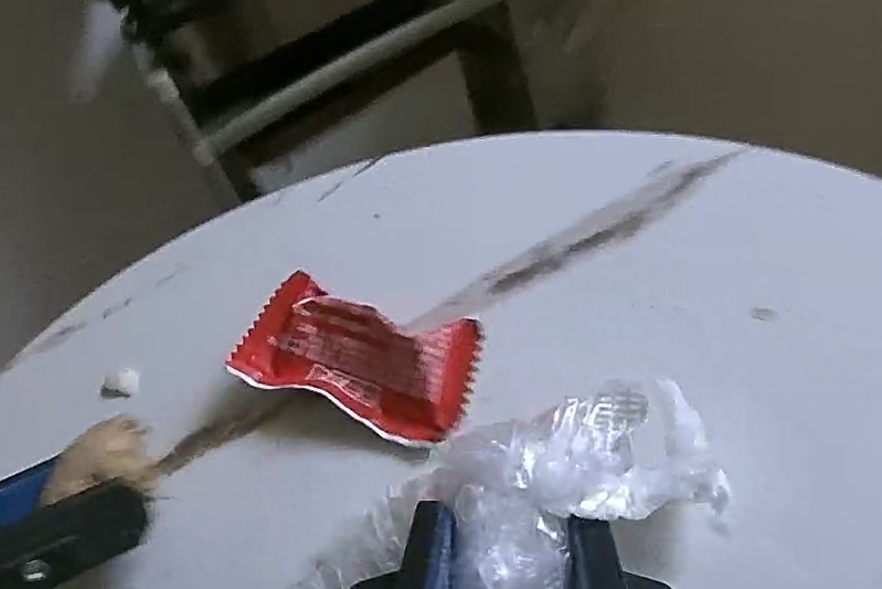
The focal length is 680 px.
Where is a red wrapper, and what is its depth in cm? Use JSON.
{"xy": [402, 384], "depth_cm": 17.7}
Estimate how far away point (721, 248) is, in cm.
19.6
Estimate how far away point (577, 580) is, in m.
0.099
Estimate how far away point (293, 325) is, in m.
0.183
